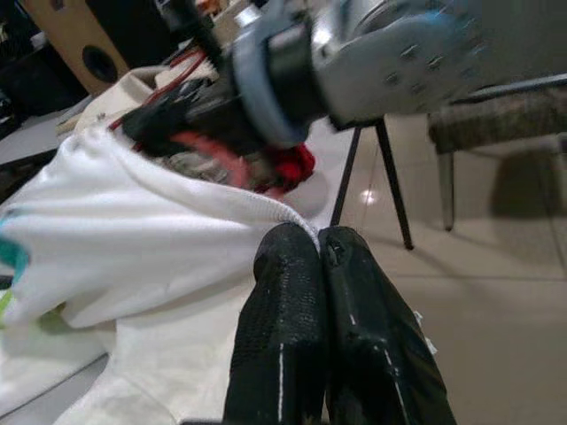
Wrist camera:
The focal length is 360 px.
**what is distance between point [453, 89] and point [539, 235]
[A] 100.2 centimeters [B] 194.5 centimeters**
[A]

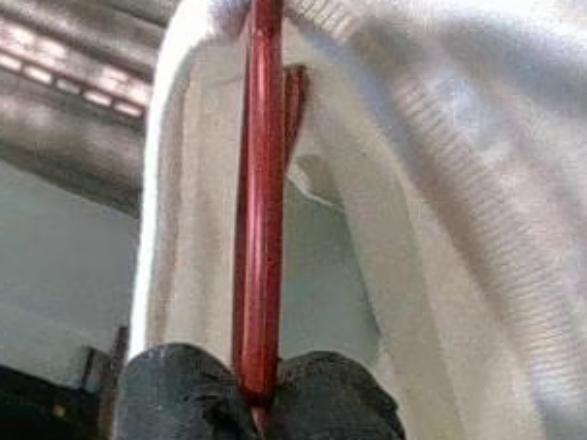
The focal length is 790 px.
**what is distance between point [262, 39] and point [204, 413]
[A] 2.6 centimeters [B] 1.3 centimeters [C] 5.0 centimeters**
[C]

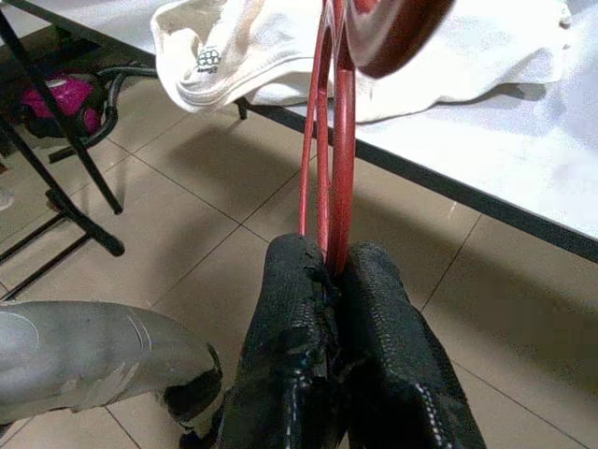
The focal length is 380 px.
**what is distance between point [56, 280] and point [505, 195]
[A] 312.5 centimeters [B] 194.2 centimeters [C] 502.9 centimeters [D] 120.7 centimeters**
[D]

